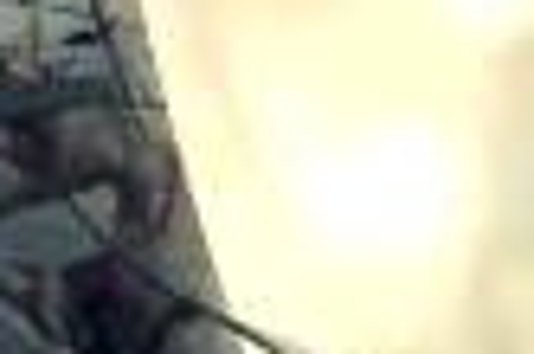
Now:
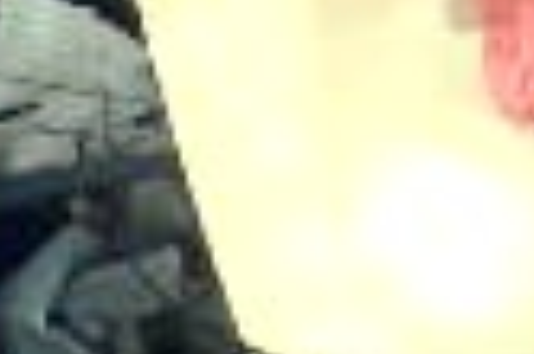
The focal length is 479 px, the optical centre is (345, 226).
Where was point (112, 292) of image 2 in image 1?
[40, 237]
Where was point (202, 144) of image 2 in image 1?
[192, 51]
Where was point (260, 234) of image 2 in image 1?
[271, 182]
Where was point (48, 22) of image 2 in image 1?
out of view
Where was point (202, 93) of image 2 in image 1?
out of view
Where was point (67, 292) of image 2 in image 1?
out of view
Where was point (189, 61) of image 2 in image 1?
out of view
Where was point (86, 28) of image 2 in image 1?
out of view
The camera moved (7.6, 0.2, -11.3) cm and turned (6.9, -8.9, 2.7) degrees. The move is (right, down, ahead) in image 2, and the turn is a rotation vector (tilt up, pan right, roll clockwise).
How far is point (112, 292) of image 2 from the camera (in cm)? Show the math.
Match in image 1: (40, 237)
Lens distortion: too large to triangulate
Depth ≈ 105.6 cm
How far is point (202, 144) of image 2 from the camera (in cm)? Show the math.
Match in image 1: (192, 51)
Lens distortion: too large to triangulate
Depth ≈ 43.1 cm
